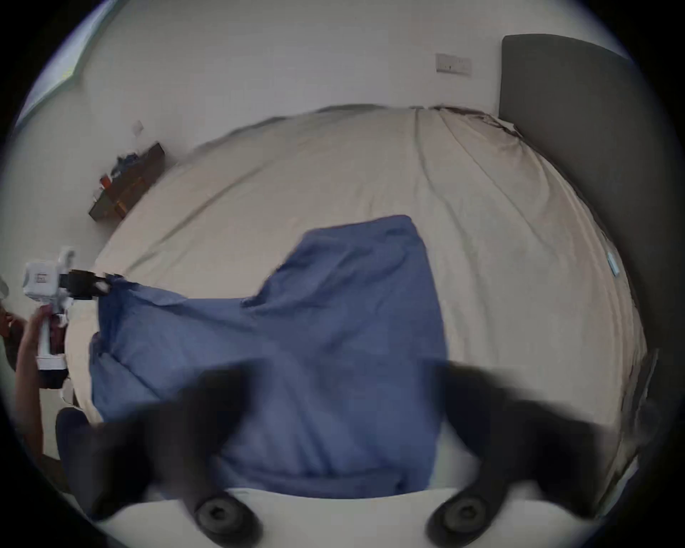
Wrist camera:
* **the surface at column 374, row 235 or the surface at column 337, row 201 farther away:** the surface at column 337, row 201
* **the surface at column 255, row 163 camera distance:** 49.9 cm
* **sensor-to-surface at column 429, row 153 distance:** 39.0 cm
